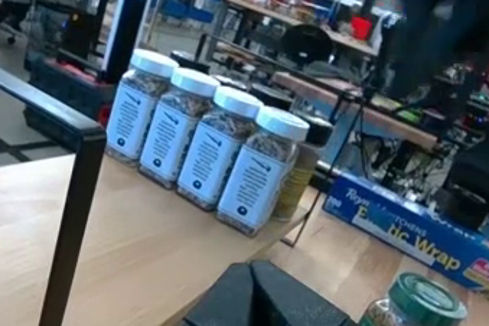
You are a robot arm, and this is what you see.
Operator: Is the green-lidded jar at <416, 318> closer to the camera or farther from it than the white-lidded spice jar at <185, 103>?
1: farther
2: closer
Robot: 2
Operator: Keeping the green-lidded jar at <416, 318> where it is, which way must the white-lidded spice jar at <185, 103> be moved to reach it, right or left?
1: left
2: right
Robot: 2
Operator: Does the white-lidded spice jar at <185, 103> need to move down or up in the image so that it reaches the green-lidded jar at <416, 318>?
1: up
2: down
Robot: 2
